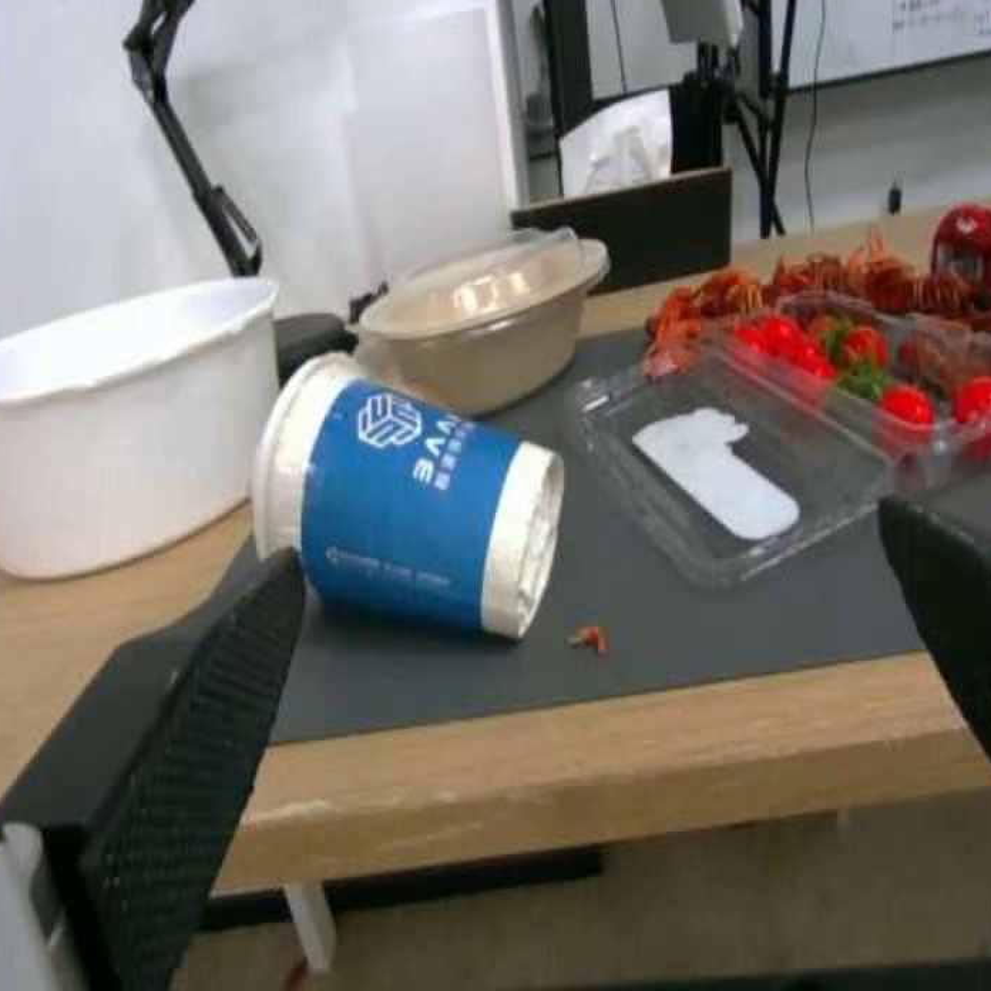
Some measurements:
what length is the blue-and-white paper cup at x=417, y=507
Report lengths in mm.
130
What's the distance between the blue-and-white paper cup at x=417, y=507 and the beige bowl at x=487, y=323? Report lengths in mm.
188
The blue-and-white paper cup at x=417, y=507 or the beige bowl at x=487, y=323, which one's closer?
blue-and-white paper cup
